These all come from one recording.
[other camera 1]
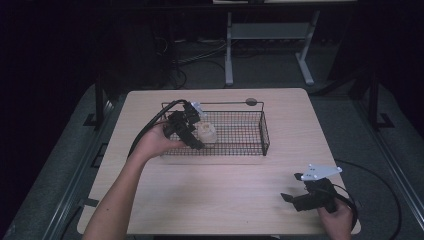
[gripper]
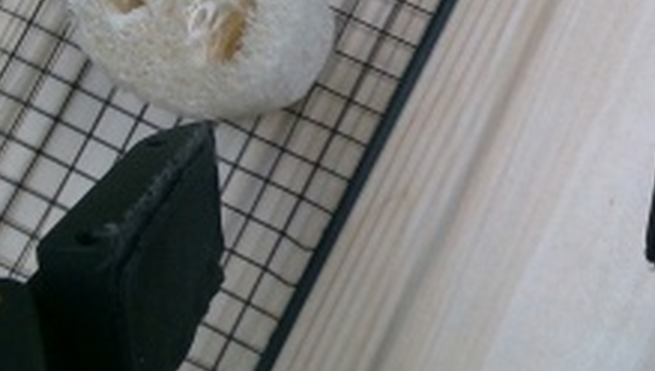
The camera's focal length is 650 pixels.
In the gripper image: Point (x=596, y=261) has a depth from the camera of 8.6 inches.
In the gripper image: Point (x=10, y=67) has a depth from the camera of 9.3 inches.
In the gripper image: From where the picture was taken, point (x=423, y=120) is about 8.8 inches away.
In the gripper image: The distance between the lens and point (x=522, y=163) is 8.7 inches.
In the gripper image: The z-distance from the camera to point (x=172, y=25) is 6.0 inches.
